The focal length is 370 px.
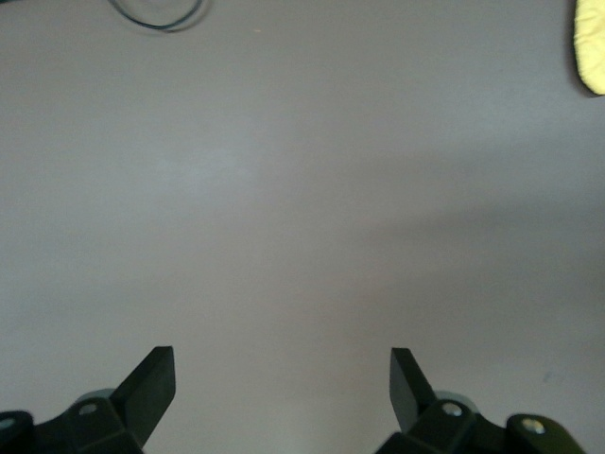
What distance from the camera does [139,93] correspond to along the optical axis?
0.536 meters

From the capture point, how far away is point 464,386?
1.922 feet

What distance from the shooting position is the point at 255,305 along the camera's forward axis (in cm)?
58.3

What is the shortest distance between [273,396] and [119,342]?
0.274 m

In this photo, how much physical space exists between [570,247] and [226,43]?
0.583 metres

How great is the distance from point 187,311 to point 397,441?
0.556m

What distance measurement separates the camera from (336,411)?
1.994 ft

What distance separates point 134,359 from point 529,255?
0.653m

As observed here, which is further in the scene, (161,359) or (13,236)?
(13,236)

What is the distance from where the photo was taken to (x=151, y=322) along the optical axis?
600 mm

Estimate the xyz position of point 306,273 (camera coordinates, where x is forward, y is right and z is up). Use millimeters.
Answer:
(568, 2, -66)

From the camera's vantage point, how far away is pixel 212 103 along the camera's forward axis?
1.747 feet

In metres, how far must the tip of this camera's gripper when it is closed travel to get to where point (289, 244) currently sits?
0.400

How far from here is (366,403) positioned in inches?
23.67

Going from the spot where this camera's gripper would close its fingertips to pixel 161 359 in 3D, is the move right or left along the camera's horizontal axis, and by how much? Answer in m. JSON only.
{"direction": "left", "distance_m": 0.044}

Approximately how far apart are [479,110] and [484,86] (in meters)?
0.032

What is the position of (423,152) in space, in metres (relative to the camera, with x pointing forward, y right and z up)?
(0.527, 0.171, 0.113)

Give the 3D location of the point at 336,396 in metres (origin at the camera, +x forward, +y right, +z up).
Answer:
(0.603, 0.050, -0.273)

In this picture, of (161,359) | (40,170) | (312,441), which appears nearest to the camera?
(161,359)

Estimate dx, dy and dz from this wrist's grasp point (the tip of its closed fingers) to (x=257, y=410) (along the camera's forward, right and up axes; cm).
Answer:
(45.2, -7.1, -24.2)

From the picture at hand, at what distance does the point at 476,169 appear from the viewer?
526 mm

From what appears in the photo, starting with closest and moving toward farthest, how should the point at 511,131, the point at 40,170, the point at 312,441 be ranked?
the point at 511,131 < the point at 40,170 < the point at 312,441

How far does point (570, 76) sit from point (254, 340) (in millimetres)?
600

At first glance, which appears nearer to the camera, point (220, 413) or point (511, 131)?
point (511, 131)

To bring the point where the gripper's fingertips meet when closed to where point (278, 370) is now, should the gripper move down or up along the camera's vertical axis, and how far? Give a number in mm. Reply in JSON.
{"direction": "down", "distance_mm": 166}

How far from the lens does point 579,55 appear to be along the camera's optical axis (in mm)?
480
